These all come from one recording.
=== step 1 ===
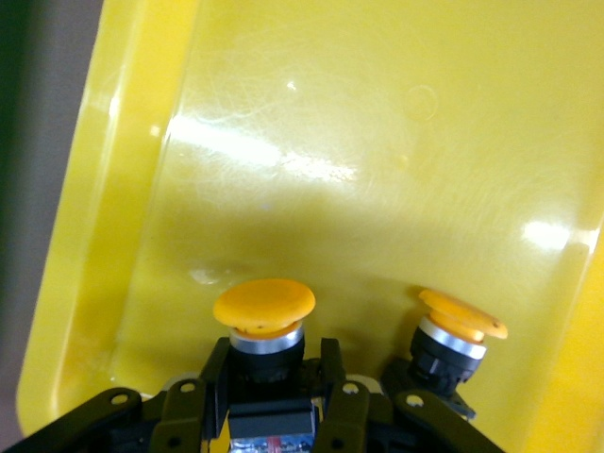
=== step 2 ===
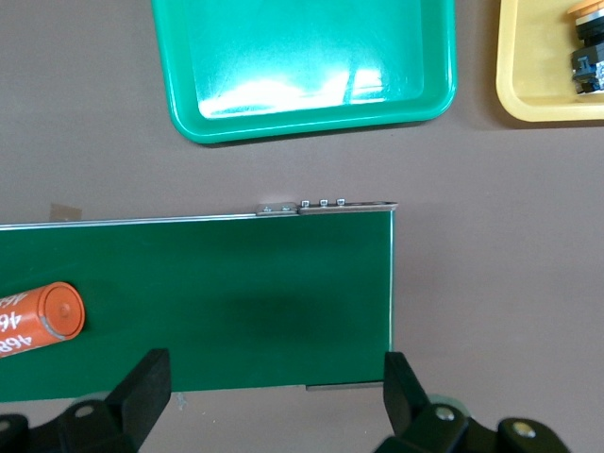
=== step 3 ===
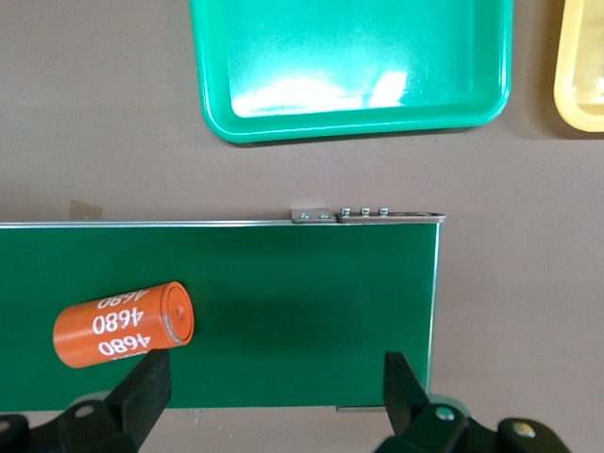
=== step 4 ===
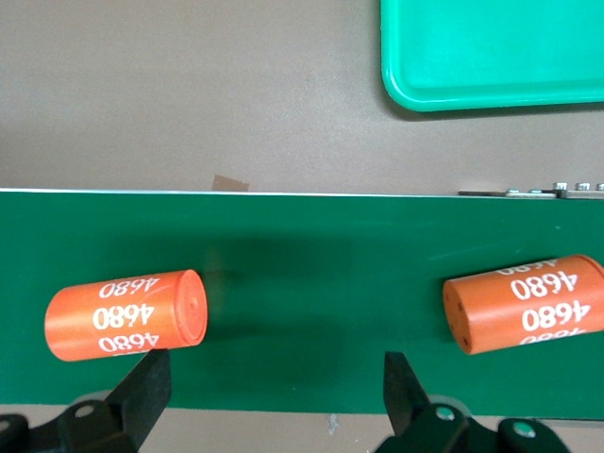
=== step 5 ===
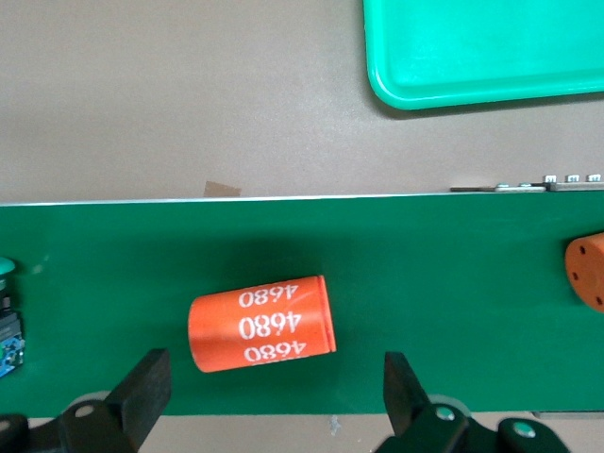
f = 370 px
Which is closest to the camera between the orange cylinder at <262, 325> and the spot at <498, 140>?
the orange cylinder at <262, 325>
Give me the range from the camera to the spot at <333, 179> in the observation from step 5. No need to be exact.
30 centimetres
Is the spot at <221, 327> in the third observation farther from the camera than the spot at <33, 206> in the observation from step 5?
yep
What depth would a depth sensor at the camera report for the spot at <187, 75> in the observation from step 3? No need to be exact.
31 centimetres
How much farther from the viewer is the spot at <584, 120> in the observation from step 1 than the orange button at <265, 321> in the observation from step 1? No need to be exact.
5 centimetres
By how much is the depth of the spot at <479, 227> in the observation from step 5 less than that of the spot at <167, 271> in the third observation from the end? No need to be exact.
4 centimetres
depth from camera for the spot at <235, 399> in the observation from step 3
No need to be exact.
29 centimetres
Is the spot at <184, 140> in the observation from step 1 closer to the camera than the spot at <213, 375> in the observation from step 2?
yep
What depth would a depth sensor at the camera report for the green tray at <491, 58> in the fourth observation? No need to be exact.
28 centimetres
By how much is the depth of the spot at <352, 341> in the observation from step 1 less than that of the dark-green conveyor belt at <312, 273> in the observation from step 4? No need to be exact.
6 centimetres
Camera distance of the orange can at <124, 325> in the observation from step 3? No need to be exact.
25 centimetres
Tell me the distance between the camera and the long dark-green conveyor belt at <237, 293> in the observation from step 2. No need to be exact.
30 centimetres
